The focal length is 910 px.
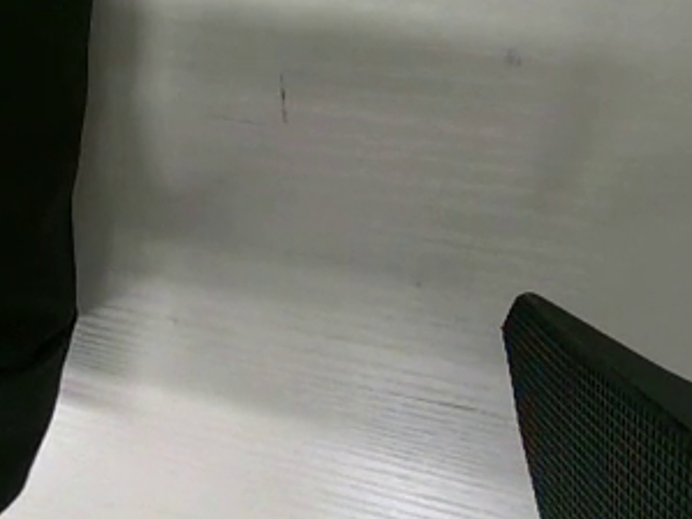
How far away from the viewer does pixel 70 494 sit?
0.254 metres

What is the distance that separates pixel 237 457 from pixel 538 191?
0.108 metres

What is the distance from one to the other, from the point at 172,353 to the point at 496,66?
10.1 cm

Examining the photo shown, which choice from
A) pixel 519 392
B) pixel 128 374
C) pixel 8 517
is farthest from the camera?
pixel 8 517

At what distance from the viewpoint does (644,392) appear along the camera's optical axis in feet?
0.338

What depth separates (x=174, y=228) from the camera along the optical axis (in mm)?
175

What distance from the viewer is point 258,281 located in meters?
0.180

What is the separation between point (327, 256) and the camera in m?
0.171

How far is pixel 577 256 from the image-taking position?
0.517 feet

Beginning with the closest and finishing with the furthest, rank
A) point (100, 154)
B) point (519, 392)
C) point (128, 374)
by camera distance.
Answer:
1. point (519, 392)
2. point (100, 154)
3. point (128, 374)

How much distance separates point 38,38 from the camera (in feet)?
0.474

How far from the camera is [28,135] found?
0.155 meters

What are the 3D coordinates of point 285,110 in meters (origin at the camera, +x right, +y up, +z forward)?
(-0.010, 0.025, 0.151)

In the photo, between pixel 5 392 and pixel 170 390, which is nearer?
pixel 5 392

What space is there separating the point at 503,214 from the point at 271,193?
4.1cm

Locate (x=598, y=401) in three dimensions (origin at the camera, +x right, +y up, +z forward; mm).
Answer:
(30, -17, 112)

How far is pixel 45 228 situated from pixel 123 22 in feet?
0.144

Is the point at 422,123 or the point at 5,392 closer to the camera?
the point at 422,123

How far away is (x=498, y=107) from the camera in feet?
0.466

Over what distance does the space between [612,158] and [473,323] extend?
44 mm

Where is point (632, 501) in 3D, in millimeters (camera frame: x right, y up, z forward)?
(31, -26, 102)

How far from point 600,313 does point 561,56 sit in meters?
0.052

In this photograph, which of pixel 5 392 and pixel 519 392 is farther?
pixel 5 392
